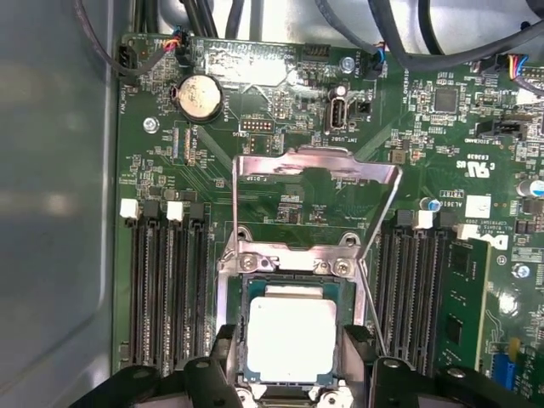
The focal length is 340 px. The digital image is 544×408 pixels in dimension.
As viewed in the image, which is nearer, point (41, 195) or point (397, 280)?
point (41, 195)

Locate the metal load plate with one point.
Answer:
[314,166]

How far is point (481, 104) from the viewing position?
0.17 metres

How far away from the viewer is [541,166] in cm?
17.5

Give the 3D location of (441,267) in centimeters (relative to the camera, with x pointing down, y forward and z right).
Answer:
(3.0, 17.1, 8.8)

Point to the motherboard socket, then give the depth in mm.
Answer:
(228, 281), 171 mm

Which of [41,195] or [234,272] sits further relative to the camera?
[234,272]

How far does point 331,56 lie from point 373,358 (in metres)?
0.14

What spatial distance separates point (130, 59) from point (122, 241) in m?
0.09

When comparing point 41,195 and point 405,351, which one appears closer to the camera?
point 41,195

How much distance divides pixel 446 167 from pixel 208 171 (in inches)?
4.81

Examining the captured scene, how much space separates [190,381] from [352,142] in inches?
5.07

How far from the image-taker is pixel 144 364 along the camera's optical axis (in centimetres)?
17.2

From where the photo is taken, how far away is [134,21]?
173mm

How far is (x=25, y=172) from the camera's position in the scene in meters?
0.10

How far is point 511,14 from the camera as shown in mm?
182

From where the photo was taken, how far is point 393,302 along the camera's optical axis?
0.572ft

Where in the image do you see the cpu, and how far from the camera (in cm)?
(289, 326), 16.7 cm

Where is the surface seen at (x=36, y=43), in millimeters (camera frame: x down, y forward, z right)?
(-53, 106, -75)

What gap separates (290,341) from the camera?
167mm
